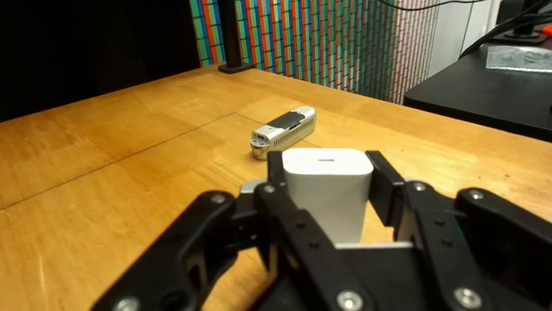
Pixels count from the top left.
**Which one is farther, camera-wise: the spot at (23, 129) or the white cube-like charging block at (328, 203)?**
spot at (23, 129)

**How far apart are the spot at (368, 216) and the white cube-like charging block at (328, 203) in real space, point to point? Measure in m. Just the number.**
0.093

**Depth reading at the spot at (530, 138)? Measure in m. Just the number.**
0.303

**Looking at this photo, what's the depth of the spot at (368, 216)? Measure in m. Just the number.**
0.227

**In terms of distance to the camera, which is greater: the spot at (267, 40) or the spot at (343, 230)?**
spot at (267, 40)

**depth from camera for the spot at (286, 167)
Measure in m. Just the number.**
0.145

